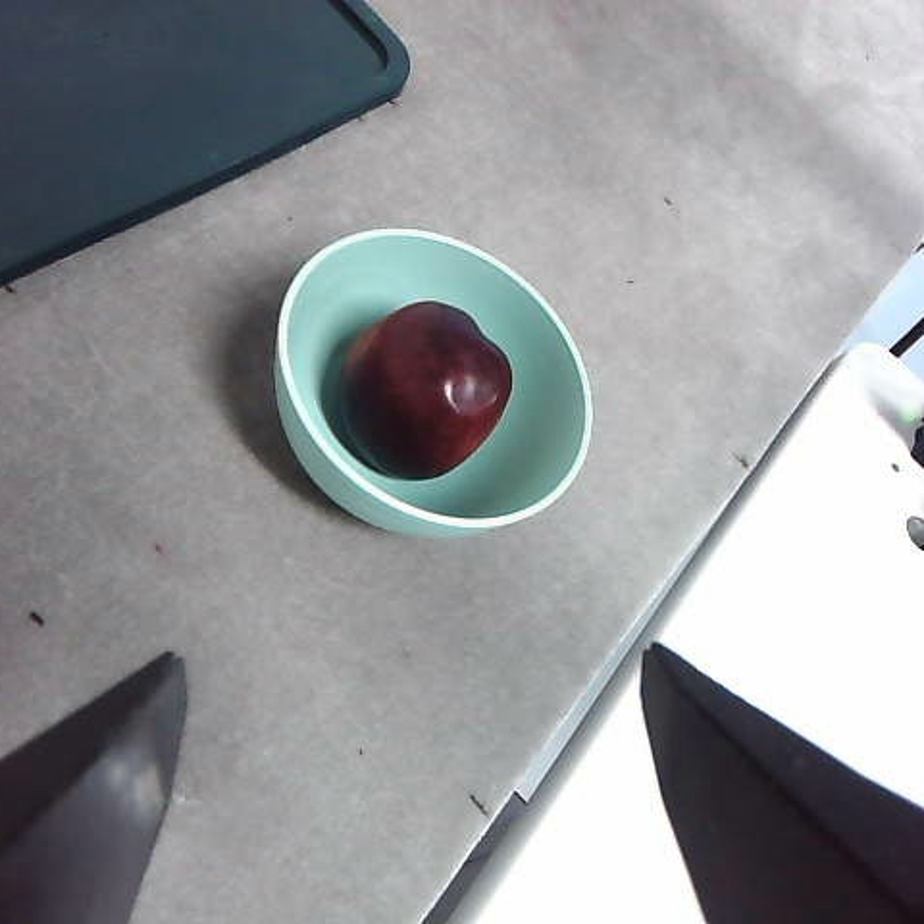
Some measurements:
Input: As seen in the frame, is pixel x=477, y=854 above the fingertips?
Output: No.
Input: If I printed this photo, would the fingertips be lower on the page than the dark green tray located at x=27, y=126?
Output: Yes.
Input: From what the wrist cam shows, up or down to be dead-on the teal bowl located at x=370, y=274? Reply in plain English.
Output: Seen from the hand camera, aiming at the teal bowl calls for a shift up.
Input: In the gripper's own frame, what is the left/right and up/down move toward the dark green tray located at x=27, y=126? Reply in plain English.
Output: Lining up the fingers on the dark green tray means moving them 15.3cm to the left and 7.4cm up.
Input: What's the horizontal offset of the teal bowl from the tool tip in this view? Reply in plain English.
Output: Compared with the fingertips, the teal bowl sits off to the side by 1.9cm to the left.
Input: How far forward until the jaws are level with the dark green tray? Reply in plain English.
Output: Along where the gripper points, the separation between its tips and the dark green tray is 26.3cm.
